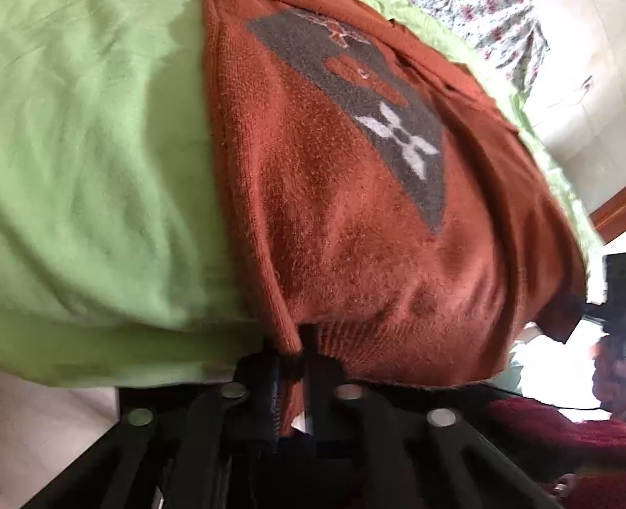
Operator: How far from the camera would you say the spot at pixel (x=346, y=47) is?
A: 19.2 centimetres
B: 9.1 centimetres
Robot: A
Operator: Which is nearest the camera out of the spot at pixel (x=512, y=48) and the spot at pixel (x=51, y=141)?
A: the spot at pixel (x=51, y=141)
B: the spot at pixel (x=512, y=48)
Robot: A
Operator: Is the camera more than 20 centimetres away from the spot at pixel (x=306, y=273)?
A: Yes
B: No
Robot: B
